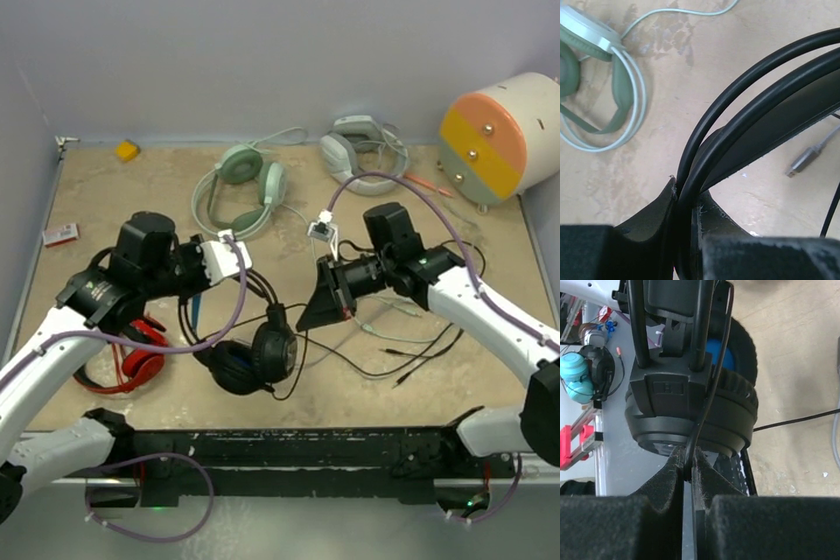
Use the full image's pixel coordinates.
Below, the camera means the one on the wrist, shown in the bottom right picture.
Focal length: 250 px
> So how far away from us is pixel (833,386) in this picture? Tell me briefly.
It's 0.289 m away.
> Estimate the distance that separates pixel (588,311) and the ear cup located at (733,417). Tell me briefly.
Roughly 1.286 m.
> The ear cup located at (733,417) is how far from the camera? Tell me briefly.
I'd estimate 0.173 m.
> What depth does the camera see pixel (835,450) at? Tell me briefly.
Its depth is about 0.278 m.
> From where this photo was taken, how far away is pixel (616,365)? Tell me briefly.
That's 0.744 m.
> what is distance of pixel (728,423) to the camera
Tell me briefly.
I'd say 0.172 m.
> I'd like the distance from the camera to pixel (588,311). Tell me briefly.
Somewhere near 1.205 m.
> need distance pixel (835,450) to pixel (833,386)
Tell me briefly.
~0.072 m
